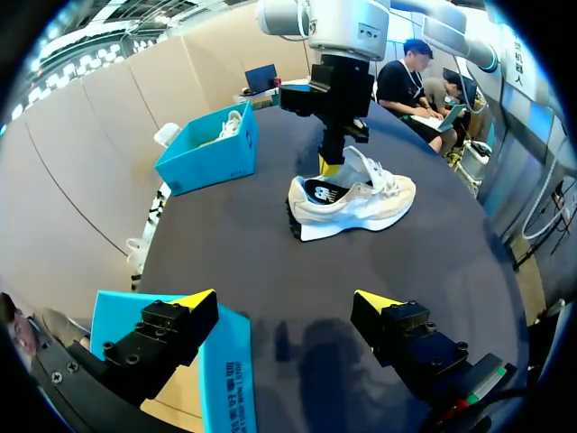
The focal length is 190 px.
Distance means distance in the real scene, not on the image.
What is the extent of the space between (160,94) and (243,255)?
265.3 centimetres

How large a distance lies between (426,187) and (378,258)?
27.0 centimetres

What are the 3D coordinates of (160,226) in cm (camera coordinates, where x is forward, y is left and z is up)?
(50.6, 39.4, -1.8)

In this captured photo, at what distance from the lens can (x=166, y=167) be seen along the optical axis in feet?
1.604

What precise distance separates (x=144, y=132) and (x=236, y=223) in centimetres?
230.7

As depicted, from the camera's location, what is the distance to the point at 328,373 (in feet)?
0.727

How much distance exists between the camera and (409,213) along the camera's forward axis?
37.0 centimetres

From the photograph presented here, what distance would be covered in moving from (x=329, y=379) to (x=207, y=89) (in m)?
3.026

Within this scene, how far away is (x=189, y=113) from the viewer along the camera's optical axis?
214.3 cm

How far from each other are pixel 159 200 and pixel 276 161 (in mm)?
2039

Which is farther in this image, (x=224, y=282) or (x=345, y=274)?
(x=224, y=282)

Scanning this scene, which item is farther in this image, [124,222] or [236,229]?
[124,222]

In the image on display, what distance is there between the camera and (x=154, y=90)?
1566mm

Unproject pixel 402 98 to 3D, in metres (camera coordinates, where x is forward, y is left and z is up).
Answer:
(1.047, -0.900, 0.949)

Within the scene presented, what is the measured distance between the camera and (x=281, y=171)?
1.775 ft

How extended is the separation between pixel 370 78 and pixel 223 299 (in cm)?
42.9

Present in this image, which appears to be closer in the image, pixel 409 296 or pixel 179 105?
pixel 409 296

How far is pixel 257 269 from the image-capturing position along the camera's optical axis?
0.363m

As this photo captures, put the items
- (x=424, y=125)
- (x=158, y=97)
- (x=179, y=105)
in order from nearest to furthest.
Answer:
1. (x=424, y=125)
2. (x=158, y=97)
3. (x=179, y=105)

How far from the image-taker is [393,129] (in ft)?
1.988

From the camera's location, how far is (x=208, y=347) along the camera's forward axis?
16.3 centimetres

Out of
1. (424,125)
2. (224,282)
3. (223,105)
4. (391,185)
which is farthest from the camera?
(223,105)

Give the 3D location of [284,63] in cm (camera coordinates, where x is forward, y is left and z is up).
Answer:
(172.4, 2.5, 190.4)
